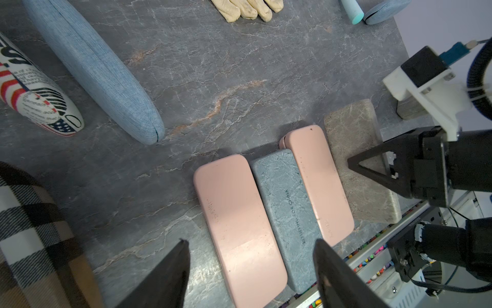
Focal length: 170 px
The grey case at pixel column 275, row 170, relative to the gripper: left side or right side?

The answer is right.

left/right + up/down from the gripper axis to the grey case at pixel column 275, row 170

Shift 4 centimeters right and 3 centimeters down.

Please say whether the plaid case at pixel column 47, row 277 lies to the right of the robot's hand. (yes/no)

no

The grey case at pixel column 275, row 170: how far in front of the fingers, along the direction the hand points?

About 13 centimeters.

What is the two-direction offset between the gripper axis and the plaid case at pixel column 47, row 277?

You'd move 14 centimeters left and 4 centimeters down.

